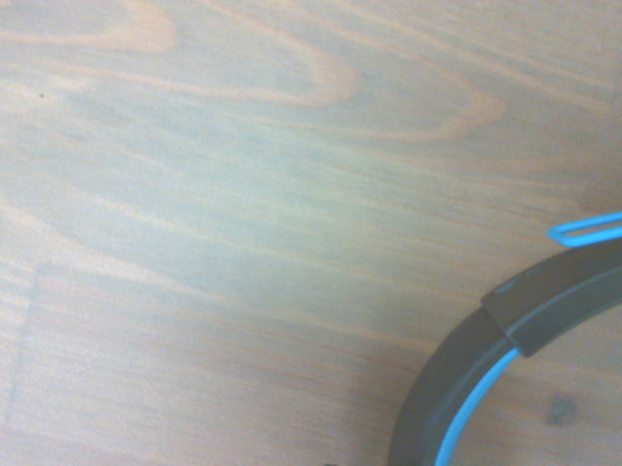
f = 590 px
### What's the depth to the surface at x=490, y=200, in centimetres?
13

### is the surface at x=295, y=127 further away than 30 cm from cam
No.

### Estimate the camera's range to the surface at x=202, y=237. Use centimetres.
13

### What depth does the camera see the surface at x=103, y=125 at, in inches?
5

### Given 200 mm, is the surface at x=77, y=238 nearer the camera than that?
Yes.

